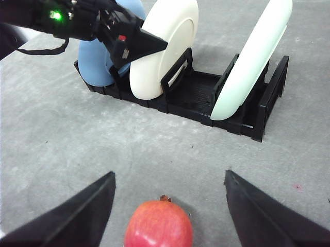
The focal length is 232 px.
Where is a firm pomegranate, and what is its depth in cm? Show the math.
Position in the image: (158, 226)
Endpoints: (129, 220), (190, 220)
Span in the image = 190 - 129 = 61 px
Real span: about 6.7 cm
Distance = focal length * real span / span in the image = 232 * 6.7 / 61 = 25.5 cm
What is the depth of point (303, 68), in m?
0.442
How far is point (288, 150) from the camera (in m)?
0.342
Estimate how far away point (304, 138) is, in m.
0.347
